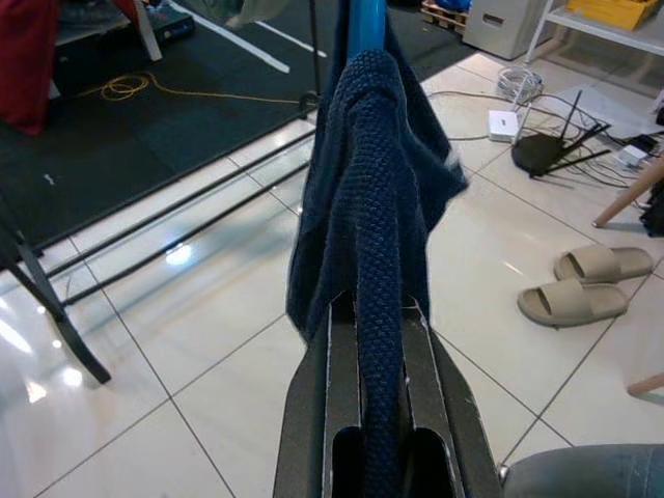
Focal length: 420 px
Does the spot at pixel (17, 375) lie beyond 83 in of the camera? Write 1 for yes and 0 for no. 0
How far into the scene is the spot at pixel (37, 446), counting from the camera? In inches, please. 30.2 in
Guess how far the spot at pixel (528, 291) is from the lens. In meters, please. 1.033 m
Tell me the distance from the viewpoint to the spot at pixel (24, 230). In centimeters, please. 109.4 cm
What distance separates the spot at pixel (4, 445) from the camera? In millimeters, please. 771 mm
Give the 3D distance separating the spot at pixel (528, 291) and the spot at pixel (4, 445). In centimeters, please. 114.4 cm
